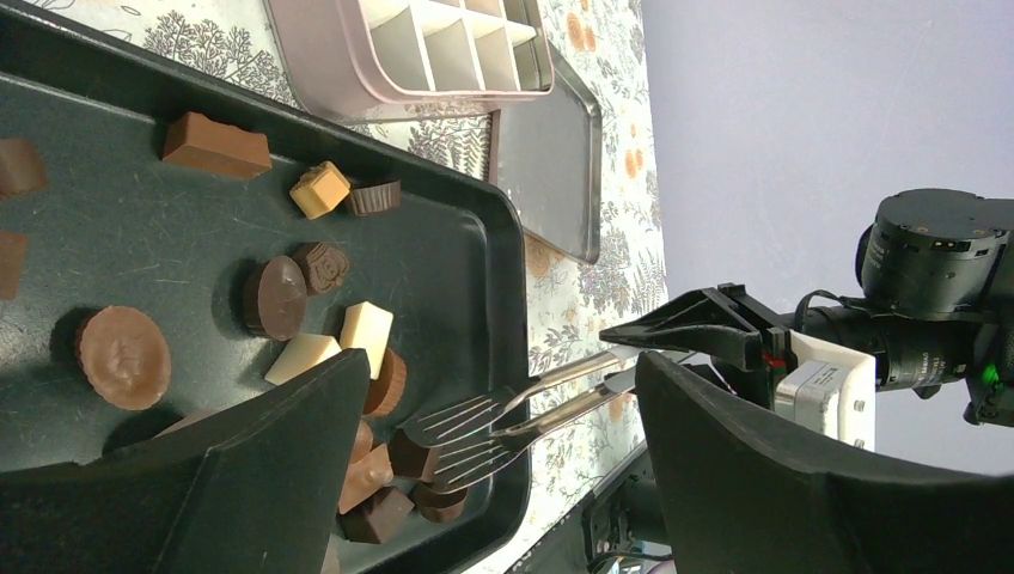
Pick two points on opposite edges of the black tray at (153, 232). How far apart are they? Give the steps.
Physical span ≈ 27.0 cm
Edges: (29, 234), (520, 234)
Apparent span = 520 − 29 = 491 px
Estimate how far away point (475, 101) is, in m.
0.312
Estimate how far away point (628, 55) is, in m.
0.689
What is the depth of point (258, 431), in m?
0.084
